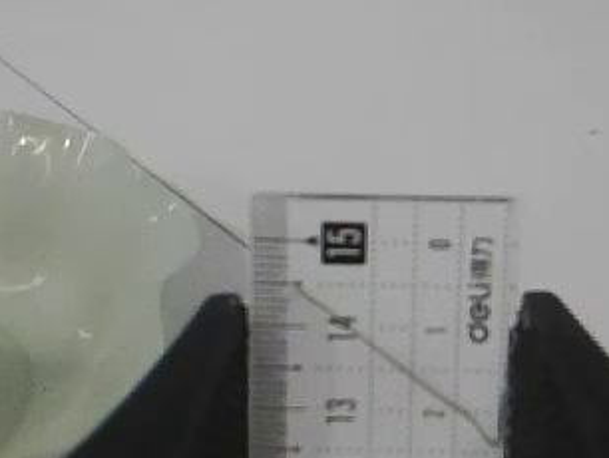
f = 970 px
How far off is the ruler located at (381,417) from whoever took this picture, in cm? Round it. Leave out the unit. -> 12
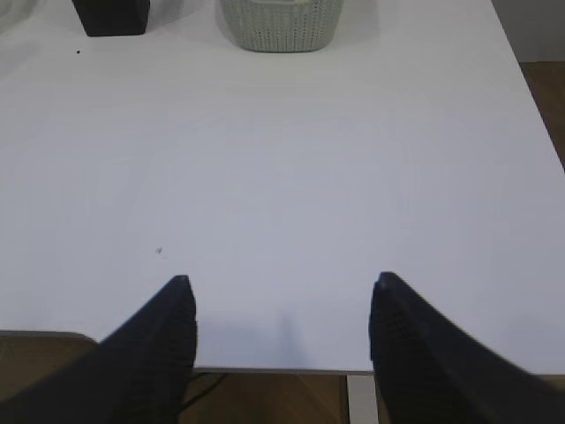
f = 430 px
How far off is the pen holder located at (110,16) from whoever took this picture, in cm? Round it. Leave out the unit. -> 54
